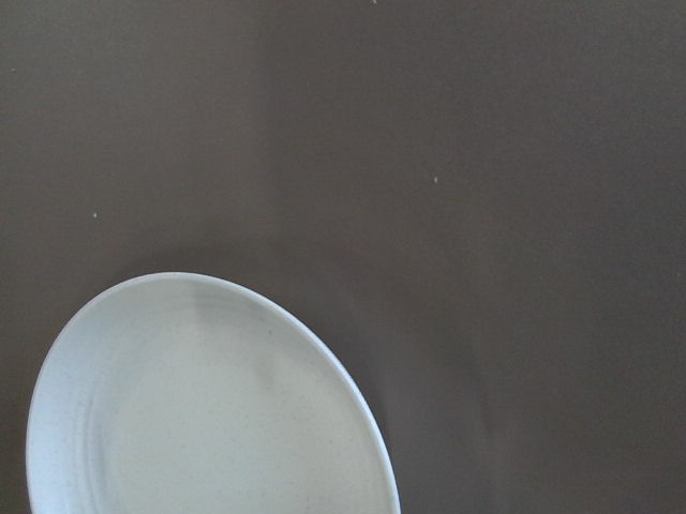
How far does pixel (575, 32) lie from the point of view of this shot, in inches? 7.2 inches
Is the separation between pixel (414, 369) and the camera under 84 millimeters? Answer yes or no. no
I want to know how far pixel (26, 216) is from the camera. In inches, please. 11.4 inches
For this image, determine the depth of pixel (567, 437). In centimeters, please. 18.7 centimeters
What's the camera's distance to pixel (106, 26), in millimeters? 263 millimeters
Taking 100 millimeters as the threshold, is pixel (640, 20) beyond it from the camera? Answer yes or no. yes
